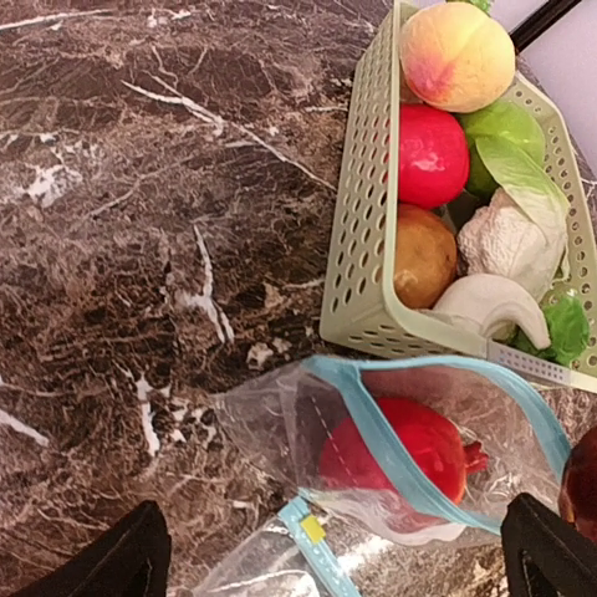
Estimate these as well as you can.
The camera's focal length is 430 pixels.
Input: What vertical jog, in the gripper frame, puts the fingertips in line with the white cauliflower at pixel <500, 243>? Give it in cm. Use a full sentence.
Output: The TCP, moving up or down in the gripper's own frame to center on the white cauliflower at pixel <500, 243>, needs to go 2.1 centimetres up.
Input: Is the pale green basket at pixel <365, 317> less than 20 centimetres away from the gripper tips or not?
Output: yes
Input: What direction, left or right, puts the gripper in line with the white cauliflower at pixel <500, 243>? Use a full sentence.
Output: Measured against the claw, the white cauliflower at pixel <500, 243> lies right.
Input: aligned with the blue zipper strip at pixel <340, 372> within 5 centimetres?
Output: yes
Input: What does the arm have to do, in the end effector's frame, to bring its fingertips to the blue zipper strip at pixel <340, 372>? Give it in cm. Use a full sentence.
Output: In the end effector's own frame, reaching the blue zipper strip at pixel <340, 372> takes a move of 0.1 centimetres right, 2.5 centimetres up and 3.1 centimetres forward.
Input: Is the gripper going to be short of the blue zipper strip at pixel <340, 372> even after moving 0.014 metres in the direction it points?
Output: yes
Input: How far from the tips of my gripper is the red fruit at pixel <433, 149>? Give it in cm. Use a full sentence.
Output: The Euclidean distance from the gripper fingertips to the red fruit at pixel <433, 149> is 22.8 centimetres.
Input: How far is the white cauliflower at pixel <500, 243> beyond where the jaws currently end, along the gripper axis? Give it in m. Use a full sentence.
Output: Depth-wise, along the approach, the white cauliflower at pixel <500, 243> lies in front of the fingers by 0.170 metres.
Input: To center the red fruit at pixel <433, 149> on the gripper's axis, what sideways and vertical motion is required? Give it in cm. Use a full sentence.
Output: Aligning the claw with the red fruit at pixel <433, 149> in the gripper's frame takes 6.3 centimetres right and 7.1 centimetres up.
